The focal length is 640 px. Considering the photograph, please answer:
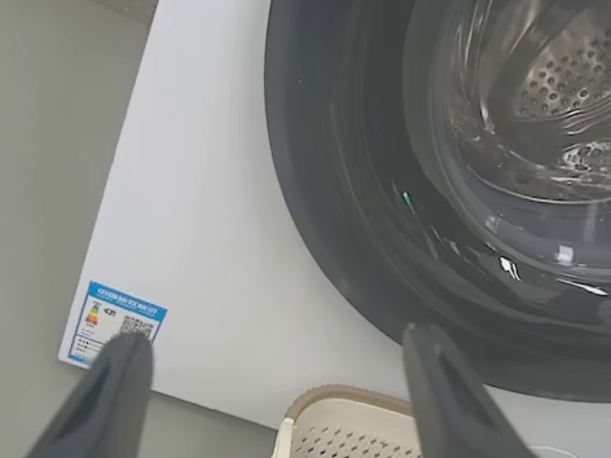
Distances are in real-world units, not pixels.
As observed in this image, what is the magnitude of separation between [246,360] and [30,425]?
0.194 metres

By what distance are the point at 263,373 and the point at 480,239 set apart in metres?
0.230

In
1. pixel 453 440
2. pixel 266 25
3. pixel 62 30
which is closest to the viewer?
pixel 453 440

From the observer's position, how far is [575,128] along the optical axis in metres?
0.455

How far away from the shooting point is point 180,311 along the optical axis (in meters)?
0.527

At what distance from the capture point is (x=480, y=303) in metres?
0.462

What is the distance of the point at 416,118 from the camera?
0.419m

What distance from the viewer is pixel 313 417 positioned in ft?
1.787

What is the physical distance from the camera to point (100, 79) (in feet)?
3.123

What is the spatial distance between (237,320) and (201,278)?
2.08 inches

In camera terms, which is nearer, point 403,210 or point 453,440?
point 453,440

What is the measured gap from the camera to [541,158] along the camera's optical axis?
0.467m

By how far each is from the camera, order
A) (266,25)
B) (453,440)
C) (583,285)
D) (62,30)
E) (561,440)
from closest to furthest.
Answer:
(453,440) → (266,25) → (583,285) → (561,440) → (62,30)

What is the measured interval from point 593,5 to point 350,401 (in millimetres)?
357

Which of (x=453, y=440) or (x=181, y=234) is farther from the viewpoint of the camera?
(x=181, y=234)

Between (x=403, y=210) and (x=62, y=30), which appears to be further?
(x=62, y=30)

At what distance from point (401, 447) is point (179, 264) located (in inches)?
10.46

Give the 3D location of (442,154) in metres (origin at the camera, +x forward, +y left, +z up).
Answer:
(0.442, -0.093, 0.051)

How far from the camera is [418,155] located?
1.414ft

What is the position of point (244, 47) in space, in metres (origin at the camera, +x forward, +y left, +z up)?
(0.387, 0.038, 0.110)

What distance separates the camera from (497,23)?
404 millimetres

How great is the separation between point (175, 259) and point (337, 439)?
0.224 m

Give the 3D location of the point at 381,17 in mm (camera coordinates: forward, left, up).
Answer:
(364, -43, 120)
